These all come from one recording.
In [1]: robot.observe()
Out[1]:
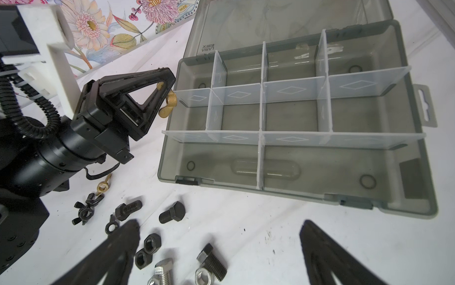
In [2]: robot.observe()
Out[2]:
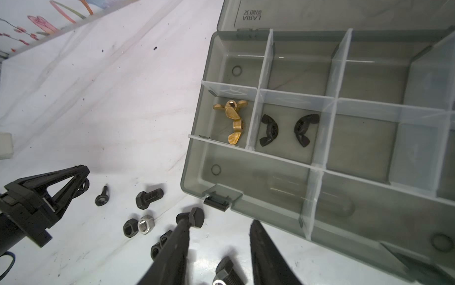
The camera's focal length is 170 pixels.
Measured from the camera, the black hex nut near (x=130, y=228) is 11.1 inches away.
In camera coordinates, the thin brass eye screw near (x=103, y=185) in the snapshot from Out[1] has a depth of 12.9 inches.
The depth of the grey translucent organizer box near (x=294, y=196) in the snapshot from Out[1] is 7.7 inches.
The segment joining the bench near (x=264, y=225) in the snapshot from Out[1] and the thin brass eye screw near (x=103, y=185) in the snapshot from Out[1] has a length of 12.5 inches.
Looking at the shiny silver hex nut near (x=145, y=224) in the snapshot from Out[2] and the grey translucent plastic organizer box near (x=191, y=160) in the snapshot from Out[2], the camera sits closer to the grey translucent plastic organizer box.
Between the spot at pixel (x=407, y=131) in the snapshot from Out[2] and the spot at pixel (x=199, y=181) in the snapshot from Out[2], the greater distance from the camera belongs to the spot at pixel (x=199, y=181) in the snapshot from Out[2].
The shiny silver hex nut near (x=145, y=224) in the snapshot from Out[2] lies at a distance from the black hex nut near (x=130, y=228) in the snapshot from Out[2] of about 1.2 inches.
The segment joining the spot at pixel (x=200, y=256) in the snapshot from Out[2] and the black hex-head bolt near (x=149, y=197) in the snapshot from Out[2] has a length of 4.5 inches.
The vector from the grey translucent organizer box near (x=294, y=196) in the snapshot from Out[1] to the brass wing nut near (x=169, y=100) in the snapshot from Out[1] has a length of 7.3 inches.
